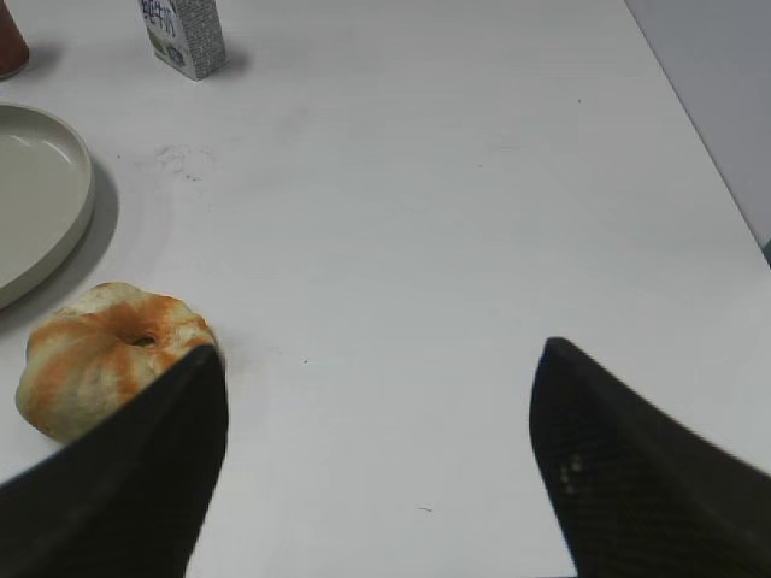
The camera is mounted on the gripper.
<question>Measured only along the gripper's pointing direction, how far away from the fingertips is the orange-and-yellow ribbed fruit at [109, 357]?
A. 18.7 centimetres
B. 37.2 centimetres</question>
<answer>A.</answer>
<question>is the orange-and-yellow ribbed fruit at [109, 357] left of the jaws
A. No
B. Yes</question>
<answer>B.</answer>
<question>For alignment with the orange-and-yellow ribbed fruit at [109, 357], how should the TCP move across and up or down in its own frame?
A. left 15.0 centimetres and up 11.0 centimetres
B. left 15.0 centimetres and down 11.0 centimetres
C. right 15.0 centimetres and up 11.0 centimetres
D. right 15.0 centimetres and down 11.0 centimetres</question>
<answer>B.</answer>
